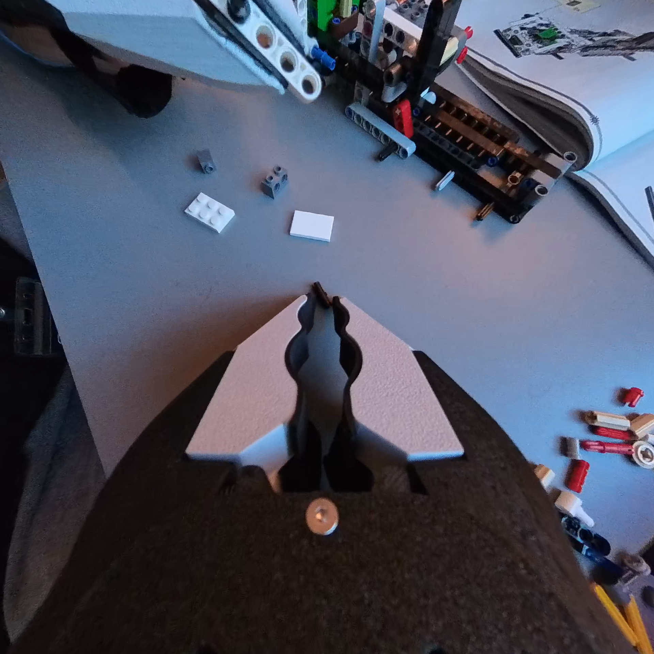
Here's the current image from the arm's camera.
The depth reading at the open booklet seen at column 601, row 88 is 17.0 cm.
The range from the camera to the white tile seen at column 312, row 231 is 16.4 cm.
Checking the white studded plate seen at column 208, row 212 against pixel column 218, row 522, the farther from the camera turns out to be the white studded plate seen at column 208, row 212.
